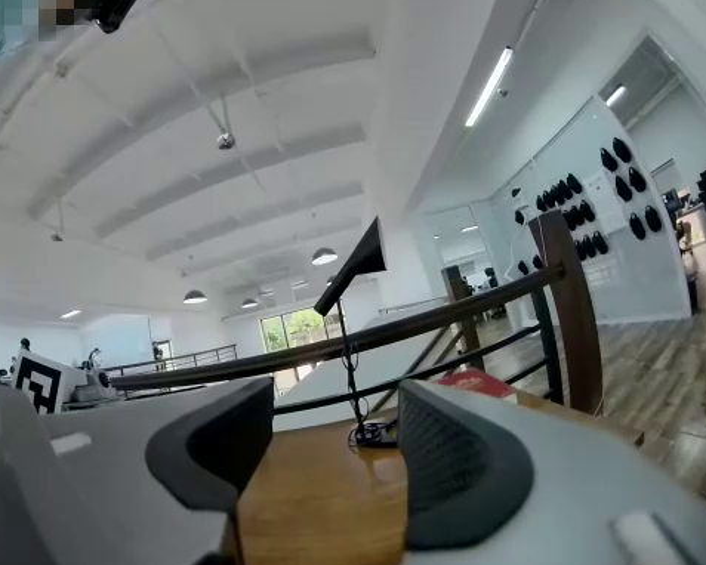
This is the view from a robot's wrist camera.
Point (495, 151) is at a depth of 300cm.
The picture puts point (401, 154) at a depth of 240cm.
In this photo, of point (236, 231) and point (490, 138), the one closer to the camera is point (490, 138).
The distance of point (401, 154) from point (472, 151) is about 208cm.
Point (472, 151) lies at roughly 344cm from the camera.
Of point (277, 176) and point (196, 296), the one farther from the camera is point (196, 296).
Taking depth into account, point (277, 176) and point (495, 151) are 376cm apart.
